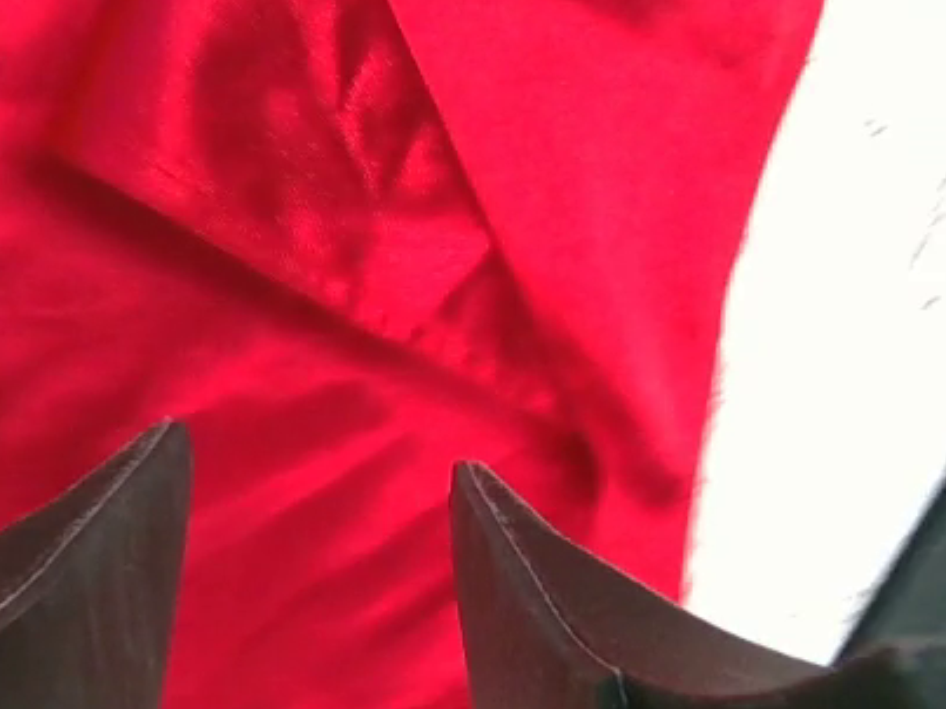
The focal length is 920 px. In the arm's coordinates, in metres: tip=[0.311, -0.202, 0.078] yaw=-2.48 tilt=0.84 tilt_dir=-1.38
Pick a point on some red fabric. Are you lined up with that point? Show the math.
Red fabric: pixel (322, 127)
Going straight down, the gripper lands at: (202, 419)
Offset right in the image ≈ 0.027 m
Offset up in the image ≈ 0.063 m
Image right, in the arm's axes = (cos(yaw), sin(yaw)) = (cos(-2.48), sin(-2.48)) = (-0.789, -0.614)
Image up, in the arm's axes = (-sin(yaw), cos(yaw)) = (0.614, -0.789)
Move = offset right · image right + offset up · image up = 0.027 · (-0.789, -0.614) + 0.063 · (0.614, -0.789) = (0.017, -0.066) m
New position = tip + move = (0.311, -0.202) + (0.017, -0.066) = (0.328, -0.268) m
Distance to move = √(0.017² + (-0.066)²) = 0.068 m
Lined up (within 0.02 m)? 0.068 ≥ 0.02, so no
